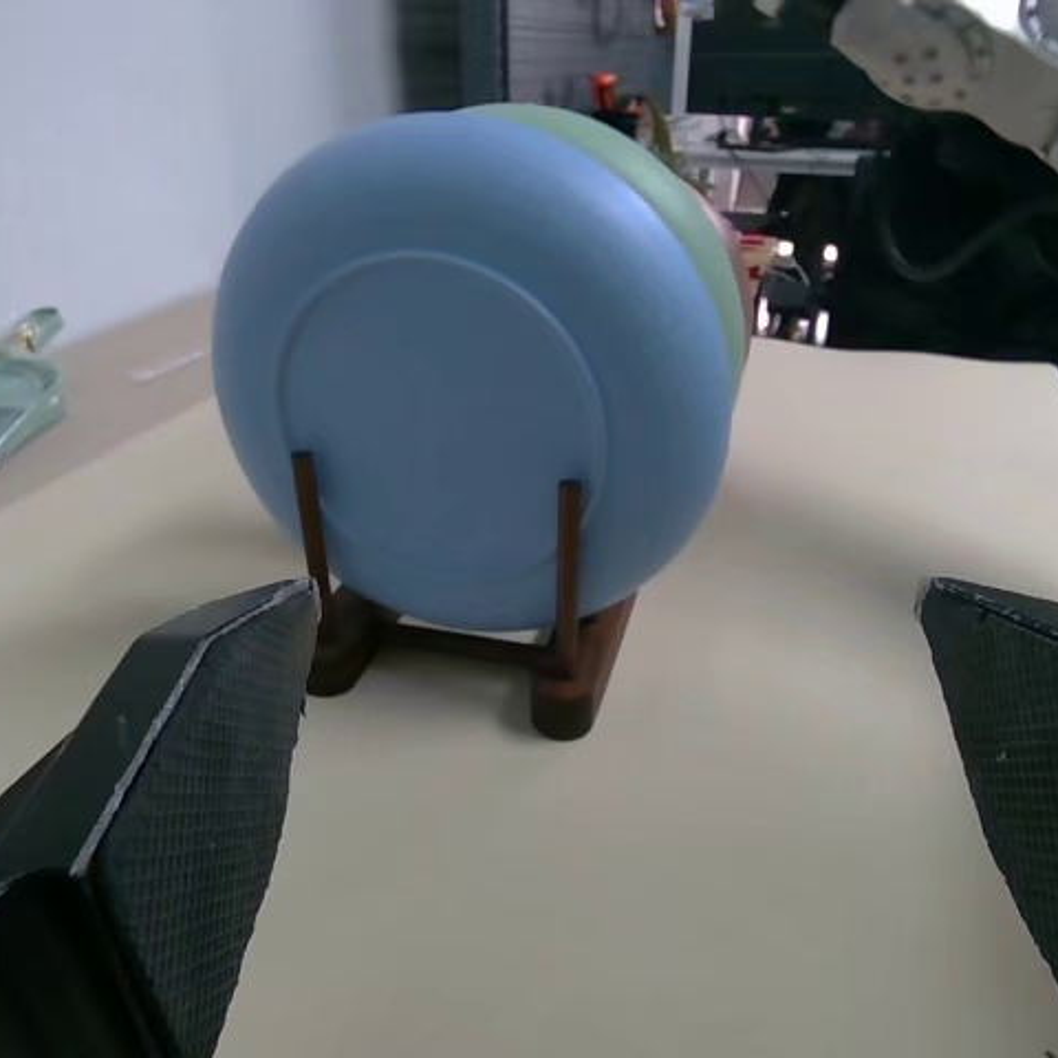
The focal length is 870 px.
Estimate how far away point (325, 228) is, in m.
0.251
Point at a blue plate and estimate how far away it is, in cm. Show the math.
Pixel: (470, 373)
Edge pixels: (280, 180), (663, 563)
Size in pixels = √((663 − 280)² + (563 − 180)²) = 542 px
True size ≈ 16.7 cm
Distance from the camera = focal length × true size ÷ size in pixels = 870 × 16.7 ÷ 542 = 26.8 cm
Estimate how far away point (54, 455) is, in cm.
52.3
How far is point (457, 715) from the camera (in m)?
0.316
